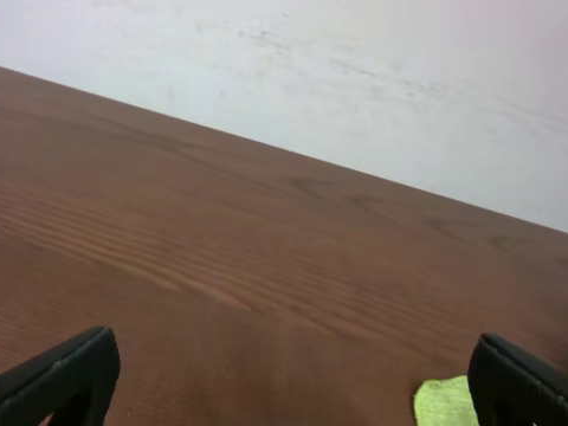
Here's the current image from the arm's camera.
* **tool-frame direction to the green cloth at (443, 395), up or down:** Down.
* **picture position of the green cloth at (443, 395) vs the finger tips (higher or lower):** Lower.
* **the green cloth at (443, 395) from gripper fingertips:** 0.258 meters.
